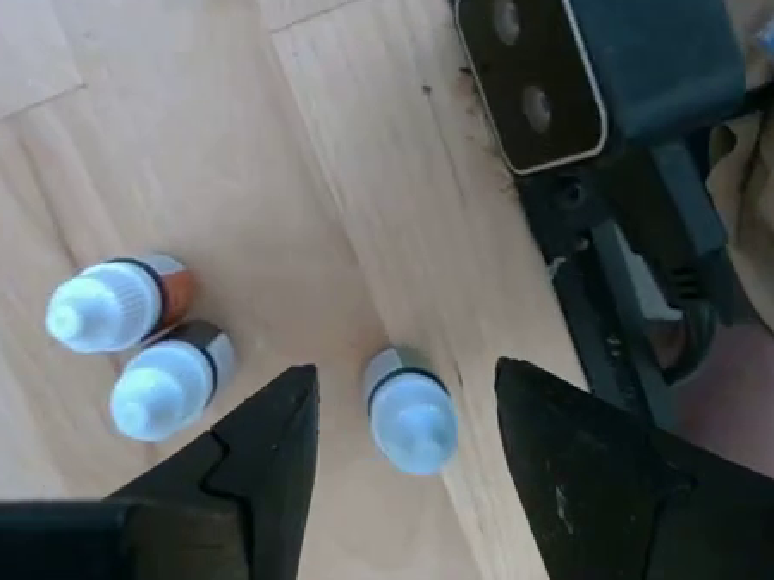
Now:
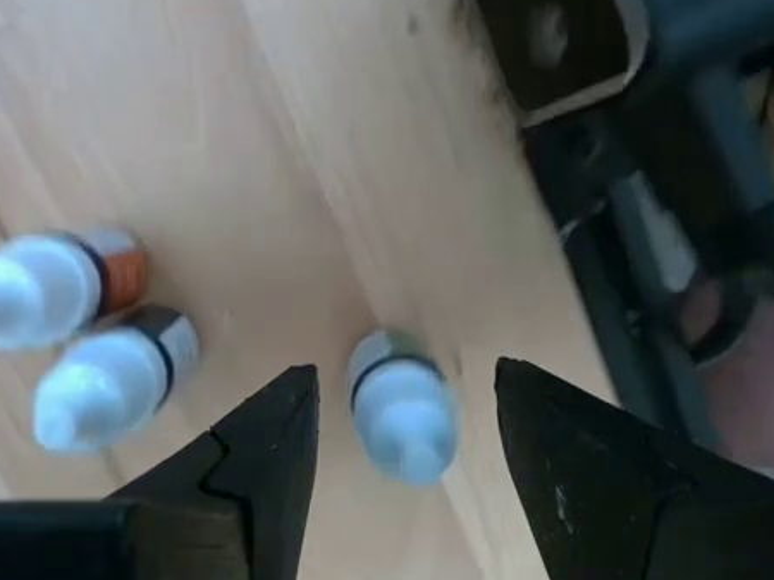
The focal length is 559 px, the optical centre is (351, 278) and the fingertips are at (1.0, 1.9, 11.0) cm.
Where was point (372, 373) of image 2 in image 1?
[385, 383]
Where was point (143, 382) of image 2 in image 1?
[196, 384]
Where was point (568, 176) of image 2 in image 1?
[557, 218]
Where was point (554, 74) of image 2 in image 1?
[539, 142]
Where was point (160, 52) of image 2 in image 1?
[211, 105]
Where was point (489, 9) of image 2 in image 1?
[485, 83]
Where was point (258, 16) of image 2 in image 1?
[294, 76]
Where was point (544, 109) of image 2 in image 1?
[531, 168]
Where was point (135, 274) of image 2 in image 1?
[184, 294]
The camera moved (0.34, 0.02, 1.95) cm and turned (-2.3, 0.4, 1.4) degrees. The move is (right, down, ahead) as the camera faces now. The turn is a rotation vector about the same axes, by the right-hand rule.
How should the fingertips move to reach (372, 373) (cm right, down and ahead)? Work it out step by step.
Match in image 1: (385, 383)
Lens distortion: small
With the camera's turn undone = (385, 383) rotated by (2.3, -0.4, -1.4) degrees = (383, 359)
Parallax in y = 359 - 373 = -14 px
Pixels from centre = 359 - 278 = 81 px
Depth = (focal length * move down - pixels from centre * move ahead) / parallax = (559 * 0.02 - 81 * 1.95) / (-14) = (11.18 - 157.95) / (-14) = -146.77 / (-14) = 10.5 cm
Right of the camera = (x - centre x) * depth / focal length = (372 - 351) * 10.5 / 559 = 0.4 cm
Down from the camera = (y - centre y) * depth / focal length = (373 - 278) * 10.5 / 559 = 1.8 cm
From the fingertips = (right, down, depth) - fingertips = (0.4, 1.8, 10.5) - (1.0, 1.9, 11.0) = (-0.6, -0.1, -0.5) cm
If I closed now, would that point be between the fingertips? yes
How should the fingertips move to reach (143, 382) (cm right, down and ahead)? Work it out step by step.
Match in image 1: (196, 384)
Lens distortion: small
With the camera's turn undone = (196, 384) rotated by (2.3, -0.4, -1.4) degrees = (195, 365)
Parallax in x = 195 - 143 = 52 px
Pixels from centre = 195 - 351 = -156 px
Depth = (focal length * move right - pixels from centre * move ahead) / parallax = (559 * 0.34 - (-156) * 1.95) / 52 = (190.06 - (-304.2)) / 52 = 494.26 / 52 = 9.5 cm
Right of the camera = (x - centre x) * depth / focal length = (143 - 351) * 9.5 / 559 = -3.5 cm
Down from the camera = (y - centre y) * depth / focal length = (382 - 278) * 9.5 / 559 = 1.8 cm
From the fingertips = (right, down, depth) - fingertips = (-3.5, 1.8, 9.5) - (1.0, 1.9, 11.0) = (-4.5, -0.1, -1.5) cm
If I closed now, would that point be between the fingertips? maybe
